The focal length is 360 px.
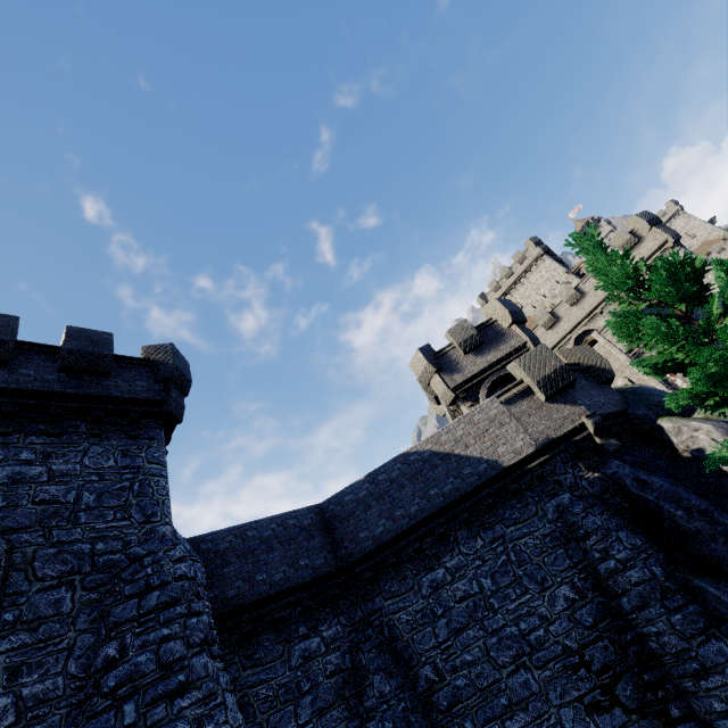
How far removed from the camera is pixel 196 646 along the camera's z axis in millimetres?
8461

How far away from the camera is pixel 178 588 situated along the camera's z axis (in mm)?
9141

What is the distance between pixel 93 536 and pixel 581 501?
14218 mm

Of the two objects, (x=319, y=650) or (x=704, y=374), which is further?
(x=319, y=650)

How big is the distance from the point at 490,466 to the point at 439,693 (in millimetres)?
6979

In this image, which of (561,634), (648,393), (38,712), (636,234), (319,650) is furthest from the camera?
(636,234)

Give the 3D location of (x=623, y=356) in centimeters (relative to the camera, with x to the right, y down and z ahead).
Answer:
(1958, -56, 2742)

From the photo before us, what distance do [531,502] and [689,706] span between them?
5558mm

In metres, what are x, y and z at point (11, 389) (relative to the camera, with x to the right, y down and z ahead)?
(-9.88, 0.72, 10.21)

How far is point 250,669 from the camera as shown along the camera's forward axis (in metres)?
10.7

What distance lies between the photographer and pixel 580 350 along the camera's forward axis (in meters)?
15.9

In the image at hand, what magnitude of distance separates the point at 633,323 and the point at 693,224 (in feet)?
315

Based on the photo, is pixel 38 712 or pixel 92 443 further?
pixel 92 443

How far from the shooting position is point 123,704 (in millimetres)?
7141

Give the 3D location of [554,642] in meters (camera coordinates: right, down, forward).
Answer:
(5.57, 8.12, 10.63)

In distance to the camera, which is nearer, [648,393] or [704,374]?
[704,374]

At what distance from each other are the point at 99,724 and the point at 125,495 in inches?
196

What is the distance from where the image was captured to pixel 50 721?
6.79 metres

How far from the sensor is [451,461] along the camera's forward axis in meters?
13.8

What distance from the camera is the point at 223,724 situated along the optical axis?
7.70 m

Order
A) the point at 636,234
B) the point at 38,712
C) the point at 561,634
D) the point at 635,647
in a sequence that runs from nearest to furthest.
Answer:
the point at 38,712
the point at 635,647
the point at 561,634
the point at 636,234

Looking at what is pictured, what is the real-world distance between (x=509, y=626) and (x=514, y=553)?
205 centimetres

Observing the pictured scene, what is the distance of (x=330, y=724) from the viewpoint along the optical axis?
34.3 feet
